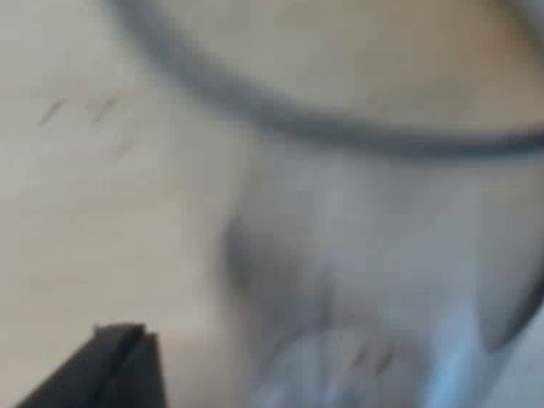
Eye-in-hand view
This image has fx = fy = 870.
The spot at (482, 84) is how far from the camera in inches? 8.6 inches
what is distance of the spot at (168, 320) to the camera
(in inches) 7.1 inches
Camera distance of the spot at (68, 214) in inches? 7.8 inches
